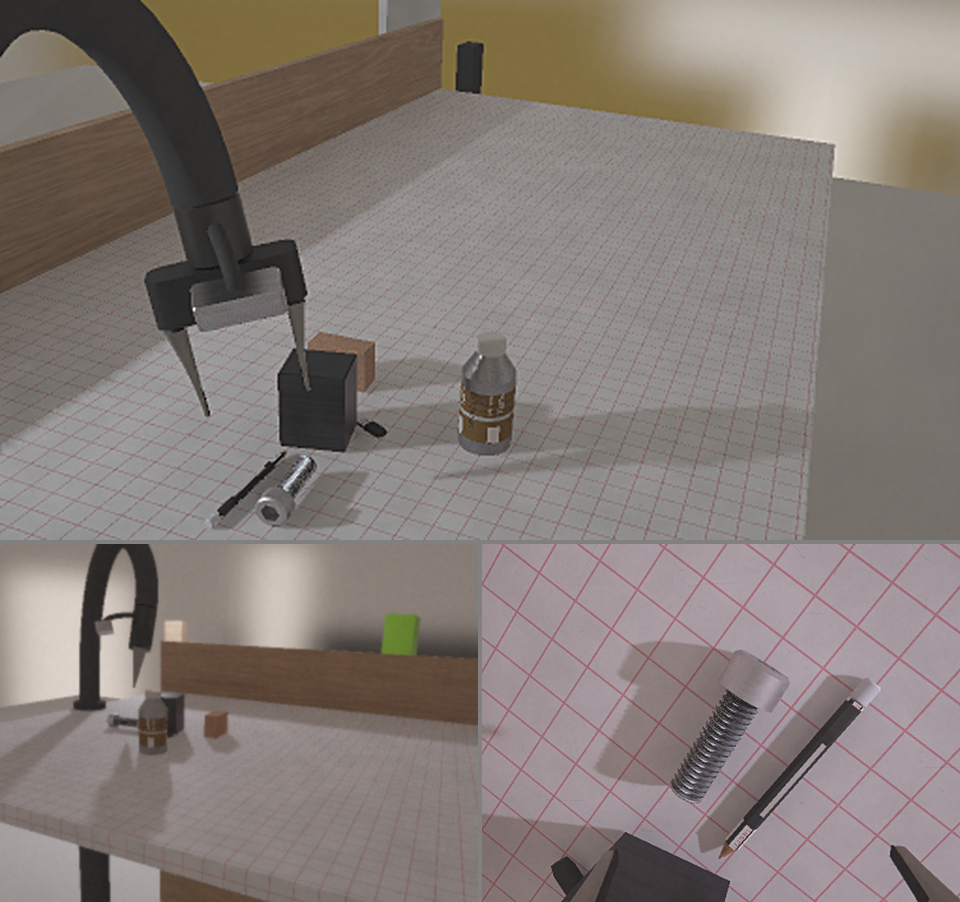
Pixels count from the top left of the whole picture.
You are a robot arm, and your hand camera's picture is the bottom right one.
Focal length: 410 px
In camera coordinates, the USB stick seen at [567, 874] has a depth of 24.7 centimeters.
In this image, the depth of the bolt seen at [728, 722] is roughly 19.8 centimeters.
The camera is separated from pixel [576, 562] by 22.1 centimeters.
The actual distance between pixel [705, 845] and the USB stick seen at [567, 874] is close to 8.6 centimeters.
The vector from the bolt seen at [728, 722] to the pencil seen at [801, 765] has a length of 4.5 centimeters.
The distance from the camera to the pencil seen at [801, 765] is 21.0 centimeters.
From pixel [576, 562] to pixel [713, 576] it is 7.6 centimeters.
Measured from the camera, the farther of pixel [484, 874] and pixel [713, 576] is pixel [484, 874].
